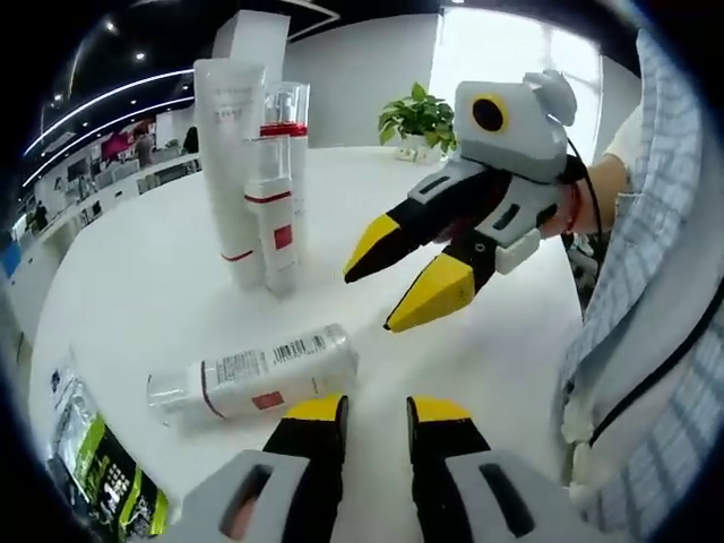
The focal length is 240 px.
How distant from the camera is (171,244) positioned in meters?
0.235

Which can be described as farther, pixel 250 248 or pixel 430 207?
pixel 250 248

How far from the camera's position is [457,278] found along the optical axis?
106 mm

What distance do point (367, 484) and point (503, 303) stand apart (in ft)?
0.626

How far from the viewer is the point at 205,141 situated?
0.355 ft

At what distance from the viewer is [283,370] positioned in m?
0.101

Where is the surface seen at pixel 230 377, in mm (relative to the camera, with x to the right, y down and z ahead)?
(-67, 43, 92)

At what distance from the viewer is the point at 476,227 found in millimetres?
117

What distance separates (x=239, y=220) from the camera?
0.151 meters

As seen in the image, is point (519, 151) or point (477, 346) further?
point (477, 346)

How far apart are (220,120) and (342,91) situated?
3.049m

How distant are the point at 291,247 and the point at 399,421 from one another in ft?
0.453

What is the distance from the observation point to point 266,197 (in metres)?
0.135

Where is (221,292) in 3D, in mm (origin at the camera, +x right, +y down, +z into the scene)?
(-131, 5, 178)

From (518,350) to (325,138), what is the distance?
10.553 ft

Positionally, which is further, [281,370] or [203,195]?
[203,195]

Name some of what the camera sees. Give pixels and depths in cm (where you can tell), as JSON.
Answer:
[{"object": "red-capped bottle", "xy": [284, 147], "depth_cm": 13.1}, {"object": "potted plant", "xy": [424, 115], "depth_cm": 79.4}, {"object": "small pump bottle", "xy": [277, 232], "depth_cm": 15.3}, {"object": "white table", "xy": [137, 283]}, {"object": "tall white tube", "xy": [225, 160], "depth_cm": 12.1}]

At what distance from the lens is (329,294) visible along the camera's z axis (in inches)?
7.52
